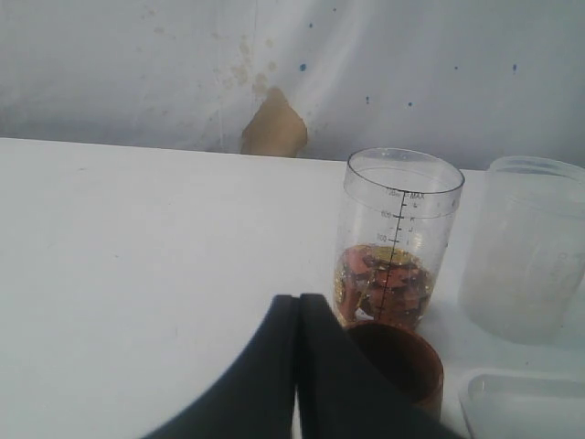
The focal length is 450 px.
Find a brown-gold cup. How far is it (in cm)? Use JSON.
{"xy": [411, 361], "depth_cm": 28.6}
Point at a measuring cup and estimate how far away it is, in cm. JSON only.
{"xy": [395, 238], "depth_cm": 31.4}
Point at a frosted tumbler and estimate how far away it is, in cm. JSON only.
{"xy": [530, 248], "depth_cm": 35.9}
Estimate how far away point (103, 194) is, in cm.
58.1
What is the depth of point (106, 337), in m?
0.365
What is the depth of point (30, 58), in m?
0.718
